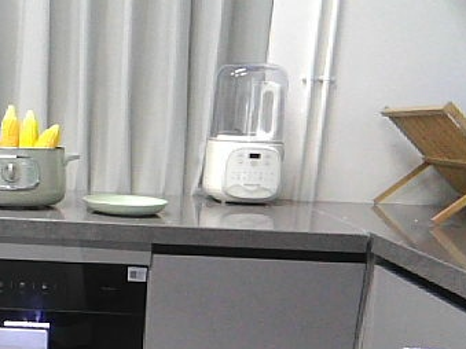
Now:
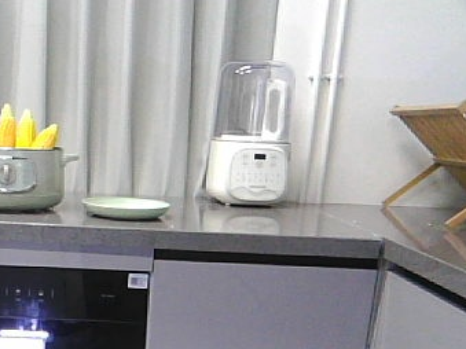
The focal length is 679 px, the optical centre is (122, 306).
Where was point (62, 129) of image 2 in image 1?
[64, 130]
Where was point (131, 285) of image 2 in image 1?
[130, 278]
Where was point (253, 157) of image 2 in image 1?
[248, 156]
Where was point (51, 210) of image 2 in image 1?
[53, 207]
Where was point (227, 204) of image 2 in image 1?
[223, 201]
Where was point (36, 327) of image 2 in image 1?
[39, 318]
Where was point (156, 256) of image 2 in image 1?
[154, 250]
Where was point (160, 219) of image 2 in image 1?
[158, 215]
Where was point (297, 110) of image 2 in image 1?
[290, 111]
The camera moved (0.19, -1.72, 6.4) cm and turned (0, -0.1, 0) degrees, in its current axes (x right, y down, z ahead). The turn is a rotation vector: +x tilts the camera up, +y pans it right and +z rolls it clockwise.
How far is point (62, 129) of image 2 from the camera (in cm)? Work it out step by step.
Same point in image 1: (64, 130)
Lens distortion: small
Without the rotation = (64, 130) rotated by (0, 0.1, 0) degrees = (65, 130)
Parallax in x = 65 - 62 = 3 px, too small to triangulate
Estimated depth ≈ 194.1 cm
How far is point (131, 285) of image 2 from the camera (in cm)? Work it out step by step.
Same point in image 1: (130, 278)
Lens distortion: small
Without the rotation = (130, 278) rotated by (0, 0.1, 0) degrees = (131, 278)
Parallax in y = 278 - 285 = -7 px, too small to triangulate
Estimated depth ≈ 140.6 cm
